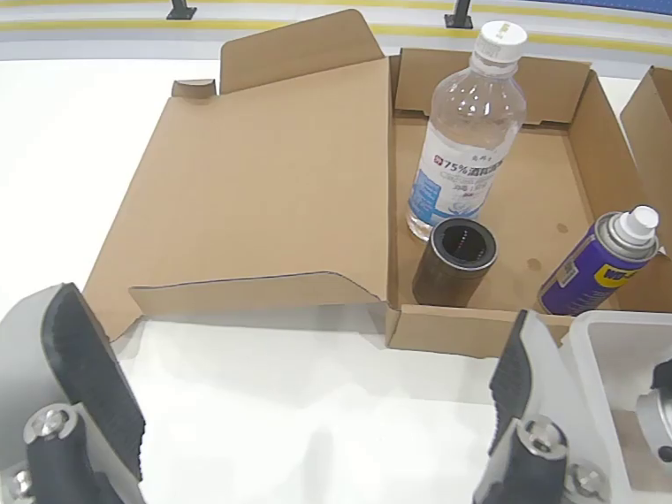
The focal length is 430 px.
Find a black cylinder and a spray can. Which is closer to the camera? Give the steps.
Black cylinder: pixel (461, 253), depth ~ 33.4 cm
Spray can: pixel (617, 243), depth ~ 28.0 cm
Depths: 28.0 < 33.4
Closer: spray can
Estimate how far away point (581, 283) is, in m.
0.32
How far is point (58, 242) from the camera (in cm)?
41.8
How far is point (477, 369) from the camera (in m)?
0.34
